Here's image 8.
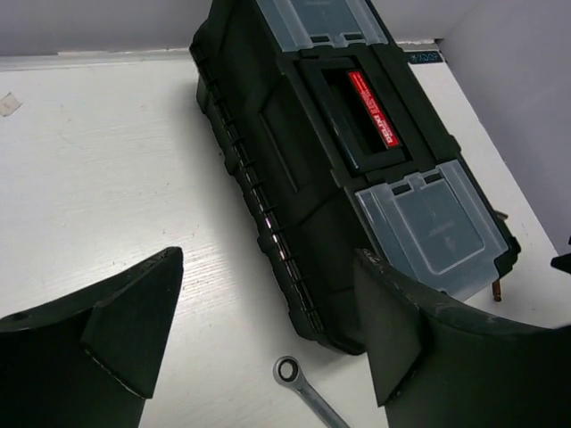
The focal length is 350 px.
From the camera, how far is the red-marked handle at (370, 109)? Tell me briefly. Somewhere near 0.338 m.
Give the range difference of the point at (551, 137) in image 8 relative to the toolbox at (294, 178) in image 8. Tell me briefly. 0.357 m, approximately.
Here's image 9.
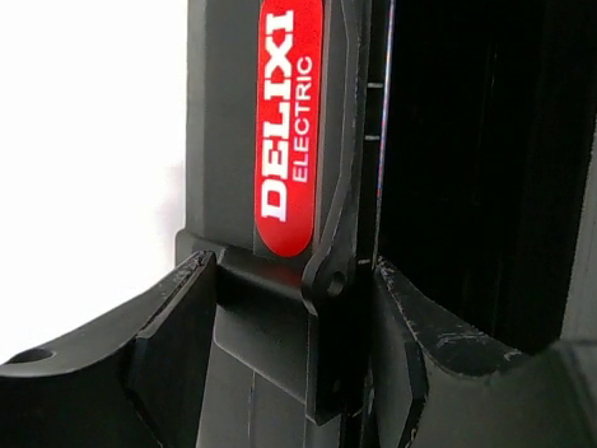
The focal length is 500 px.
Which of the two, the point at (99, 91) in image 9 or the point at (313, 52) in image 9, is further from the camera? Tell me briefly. The more distant is the point at (99, 91) in image 9.
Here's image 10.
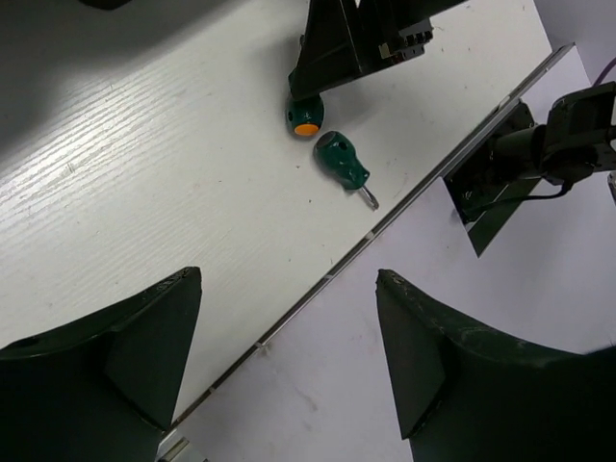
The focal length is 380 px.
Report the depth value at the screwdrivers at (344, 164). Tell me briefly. Estimated at 0.353 m.
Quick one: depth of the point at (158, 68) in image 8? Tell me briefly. I'd estimate 0.519 m.
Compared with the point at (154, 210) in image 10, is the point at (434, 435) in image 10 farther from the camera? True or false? False
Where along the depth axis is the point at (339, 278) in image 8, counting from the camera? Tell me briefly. Roughly 0.319 m.
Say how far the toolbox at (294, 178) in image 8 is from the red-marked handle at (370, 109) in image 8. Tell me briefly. It comes to 0.100 m.
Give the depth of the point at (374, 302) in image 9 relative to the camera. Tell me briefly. The depth is 0.125 m.
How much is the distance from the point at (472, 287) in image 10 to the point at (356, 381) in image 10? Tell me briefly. 0.204 m
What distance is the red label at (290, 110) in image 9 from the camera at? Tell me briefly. It's 0.135 m away.
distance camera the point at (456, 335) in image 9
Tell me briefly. Roughly 0.085 m from the viewpoint.
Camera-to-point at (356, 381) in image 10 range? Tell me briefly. The depth is 0.389 m.
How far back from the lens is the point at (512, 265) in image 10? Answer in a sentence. The camera is 0.524 m from the point at (512, 265) in image 10.
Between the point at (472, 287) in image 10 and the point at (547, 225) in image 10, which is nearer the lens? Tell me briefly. The closer one is the point at (472, 287) in image 10.
